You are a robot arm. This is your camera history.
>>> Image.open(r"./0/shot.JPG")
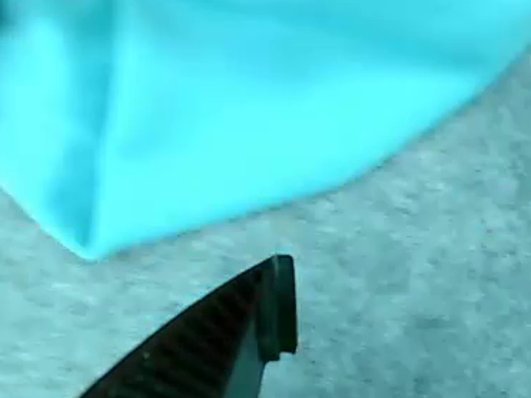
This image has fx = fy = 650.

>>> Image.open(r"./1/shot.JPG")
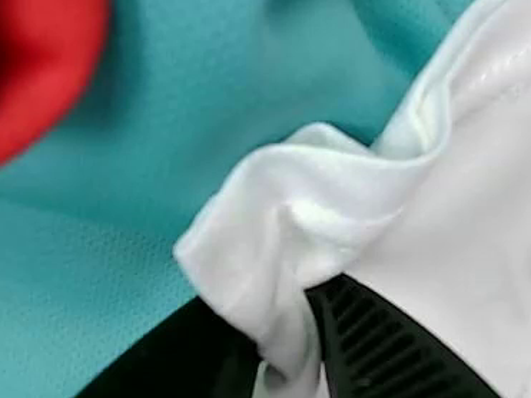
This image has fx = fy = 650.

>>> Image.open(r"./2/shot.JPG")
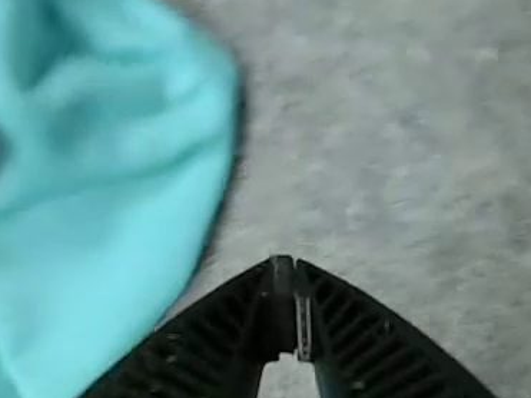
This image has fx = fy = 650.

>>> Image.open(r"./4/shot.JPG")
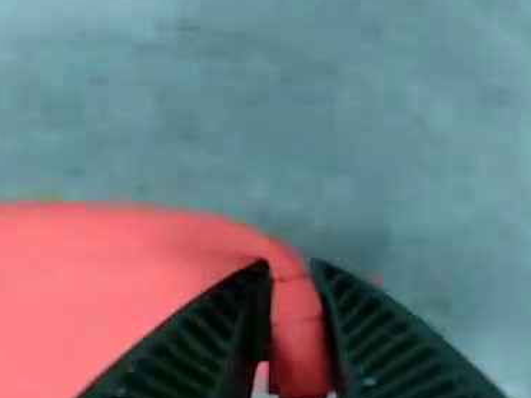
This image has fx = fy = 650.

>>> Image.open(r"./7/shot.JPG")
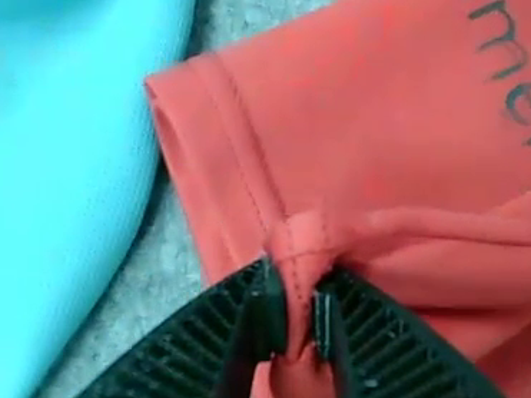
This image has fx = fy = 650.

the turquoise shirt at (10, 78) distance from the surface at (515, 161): 14.1 cm.
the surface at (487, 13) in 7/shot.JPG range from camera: 16.6 cm.
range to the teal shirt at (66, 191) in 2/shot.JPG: 24.8 cm.
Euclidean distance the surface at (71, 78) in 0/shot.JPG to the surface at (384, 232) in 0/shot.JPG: 11.4 cm.
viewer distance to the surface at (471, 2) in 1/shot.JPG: 12.5 cm.
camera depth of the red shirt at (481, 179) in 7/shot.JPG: 16.0 cm.
